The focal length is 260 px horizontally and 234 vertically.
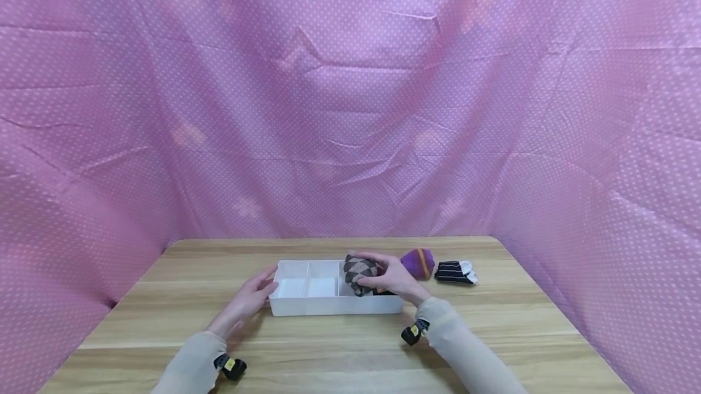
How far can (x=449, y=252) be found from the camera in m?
0.80

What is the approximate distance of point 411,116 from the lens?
665mm

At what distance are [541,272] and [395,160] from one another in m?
0.54

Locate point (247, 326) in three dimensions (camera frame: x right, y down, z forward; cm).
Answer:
(-22.7, 30.1, 55.4)

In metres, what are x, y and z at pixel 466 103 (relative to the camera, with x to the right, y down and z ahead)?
(0.269, -0.253, 0.635)

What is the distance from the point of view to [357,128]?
64.1cm

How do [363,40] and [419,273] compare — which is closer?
[363,40]

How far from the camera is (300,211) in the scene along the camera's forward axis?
2.576 ft

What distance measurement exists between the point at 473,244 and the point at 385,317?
0.41 meters

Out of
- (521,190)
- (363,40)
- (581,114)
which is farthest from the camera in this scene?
(521,190)

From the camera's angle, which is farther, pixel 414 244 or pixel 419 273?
pixel 414 244

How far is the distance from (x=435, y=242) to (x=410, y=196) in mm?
199

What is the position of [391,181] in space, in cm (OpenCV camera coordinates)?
(10.3, -5.1, 74.2)

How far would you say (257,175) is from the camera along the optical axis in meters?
0.71

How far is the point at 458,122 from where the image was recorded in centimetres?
65.6

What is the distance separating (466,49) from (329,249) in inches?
26.01

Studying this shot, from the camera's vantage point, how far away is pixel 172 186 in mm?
711

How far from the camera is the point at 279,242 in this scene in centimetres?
82.2

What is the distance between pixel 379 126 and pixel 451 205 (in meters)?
0.35

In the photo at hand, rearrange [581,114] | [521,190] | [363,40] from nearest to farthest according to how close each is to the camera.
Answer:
[363,40]
[581,114]
[521,190]

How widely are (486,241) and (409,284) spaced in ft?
1.49

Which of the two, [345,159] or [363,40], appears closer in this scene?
[363,40]

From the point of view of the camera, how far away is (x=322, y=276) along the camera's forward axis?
643 millimetres
